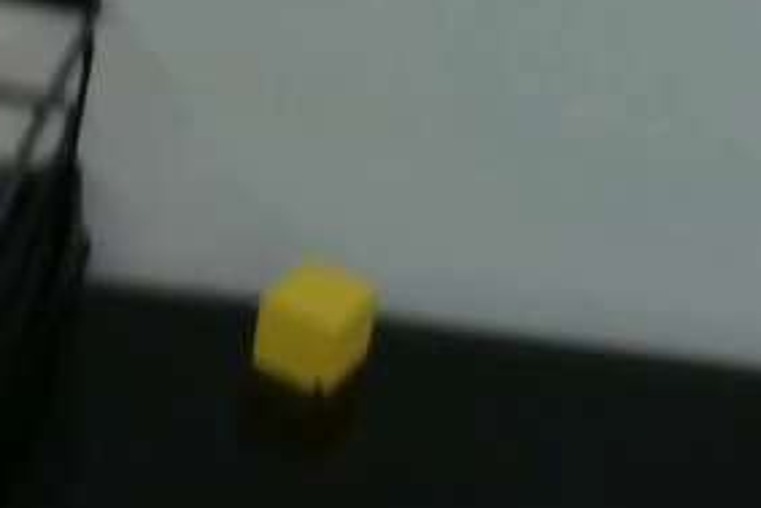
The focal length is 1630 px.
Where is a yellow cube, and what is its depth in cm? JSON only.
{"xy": [308, 328], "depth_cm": 65.9}
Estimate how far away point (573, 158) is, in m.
0.715
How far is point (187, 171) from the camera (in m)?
0.716
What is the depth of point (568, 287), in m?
0.754
